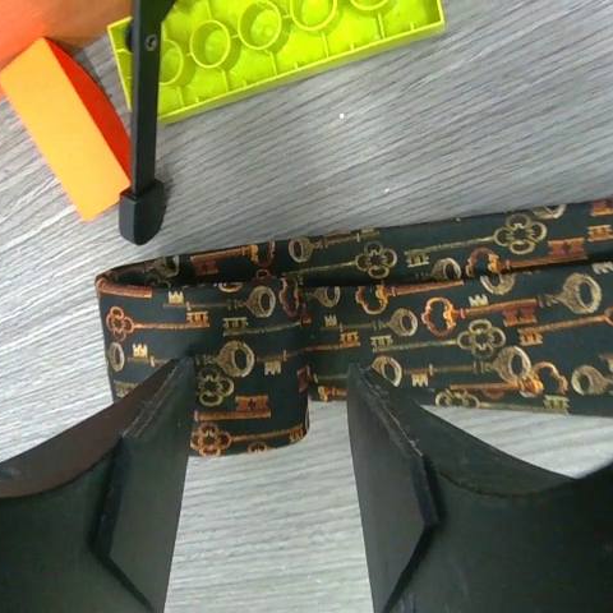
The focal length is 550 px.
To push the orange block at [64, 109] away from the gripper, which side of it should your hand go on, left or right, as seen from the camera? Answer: right
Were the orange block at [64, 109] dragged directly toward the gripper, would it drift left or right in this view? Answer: right
